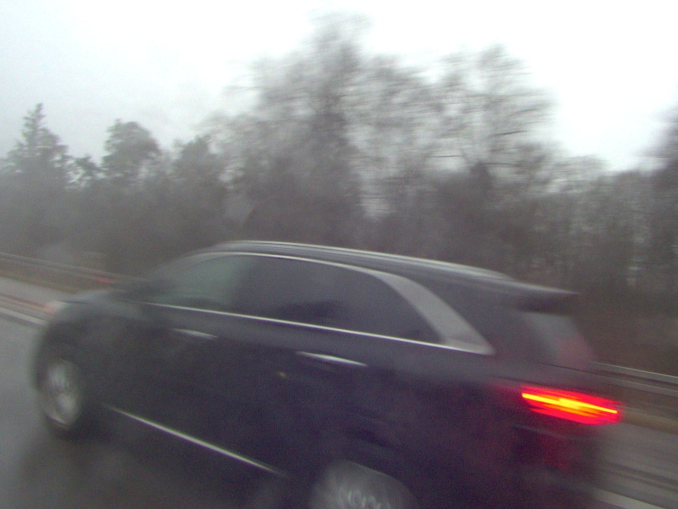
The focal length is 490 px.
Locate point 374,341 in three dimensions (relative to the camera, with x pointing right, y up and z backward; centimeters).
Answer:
(22, -50, -293)

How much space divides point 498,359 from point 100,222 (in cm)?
1628

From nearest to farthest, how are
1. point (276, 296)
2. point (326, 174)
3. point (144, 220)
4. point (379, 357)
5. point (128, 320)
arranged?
point (379, 357) → point (276, 296) → point (128, 320) → point (144, 220) → point (326, 174)

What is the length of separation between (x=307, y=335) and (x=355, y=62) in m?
2.41

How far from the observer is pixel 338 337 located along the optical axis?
2961mm

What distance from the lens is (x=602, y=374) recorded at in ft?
6.70

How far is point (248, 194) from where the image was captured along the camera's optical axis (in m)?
23.3

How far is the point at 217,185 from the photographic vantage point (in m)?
20.3

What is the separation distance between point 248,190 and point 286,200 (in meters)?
2.34

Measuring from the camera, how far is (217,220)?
19.6 m

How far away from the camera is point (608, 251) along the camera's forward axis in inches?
90.2

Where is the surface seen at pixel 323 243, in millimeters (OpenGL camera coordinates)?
(-769, 535, -25583)

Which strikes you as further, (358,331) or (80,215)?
(80,215)

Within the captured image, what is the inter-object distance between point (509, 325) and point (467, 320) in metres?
0.90

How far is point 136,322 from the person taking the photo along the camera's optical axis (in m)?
3.56

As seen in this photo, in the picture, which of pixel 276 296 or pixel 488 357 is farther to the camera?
pixel 276 296

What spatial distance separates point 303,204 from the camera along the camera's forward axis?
24773mm

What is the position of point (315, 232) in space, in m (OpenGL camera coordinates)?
(-1.18, 1.06, -25.43)

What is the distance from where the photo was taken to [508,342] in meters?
2.12

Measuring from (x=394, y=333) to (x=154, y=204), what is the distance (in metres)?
19.9

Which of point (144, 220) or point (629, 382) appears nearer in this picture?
point (629, 382)

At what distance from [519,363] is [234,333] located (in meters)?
1.55

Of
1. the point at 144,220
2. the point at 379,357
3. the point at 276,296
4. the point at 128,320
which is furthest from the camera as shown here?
the point at 144,220
